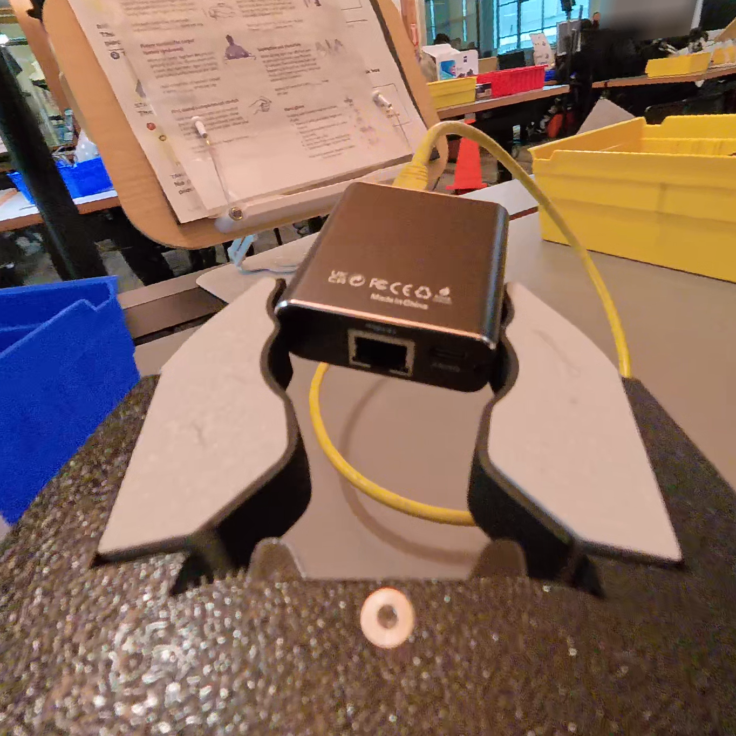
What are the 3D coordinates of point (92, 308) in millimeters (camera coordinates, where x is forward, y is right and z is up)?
(256, -157, 36)

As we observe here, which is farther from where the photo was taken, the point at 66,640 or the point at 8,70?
the point at 8,70

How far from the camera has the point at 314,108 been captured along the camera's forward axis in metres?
0.41

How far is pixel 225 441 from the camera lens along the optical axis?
7.8 cm

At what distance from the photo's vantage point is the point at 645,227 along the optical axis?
0.37 meters

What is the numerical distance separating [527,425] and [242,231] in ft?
1.19

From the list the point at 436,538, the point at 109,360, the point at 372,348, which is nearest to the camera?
the point at 372,348

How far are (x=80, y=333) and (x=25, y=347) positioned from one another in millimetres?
37

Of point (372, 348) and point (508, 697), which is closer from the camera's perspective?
point (508, 697)

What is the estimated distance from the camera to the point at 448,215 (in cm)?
11.9

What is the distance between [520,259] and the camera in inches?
17.69

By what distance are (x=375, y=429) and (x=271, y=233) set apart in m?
2.94

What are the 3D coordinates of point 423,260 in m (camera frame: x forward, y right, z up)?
(0.109, 0.015, 0.029)

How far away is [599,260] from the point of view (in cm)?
41.8

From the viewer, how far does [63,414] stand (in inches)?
9.58

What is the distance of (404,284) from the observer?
105 mm

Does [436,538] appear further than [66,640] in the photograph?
Yes

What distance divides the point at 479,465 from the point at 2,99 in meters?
0.82

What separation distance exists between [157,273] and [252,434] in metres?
2.06

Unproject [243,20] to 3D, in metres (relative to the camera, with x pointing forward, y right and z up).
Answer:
(0.380, -0.117, 0.329)

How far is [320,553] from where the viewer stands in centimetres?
21.4

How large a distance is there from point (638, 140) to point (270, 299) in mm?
608

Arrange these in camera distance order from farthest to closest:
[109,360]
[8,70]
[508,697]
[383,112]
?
[8,70] → [383,112] → [109,360] → [508,697]
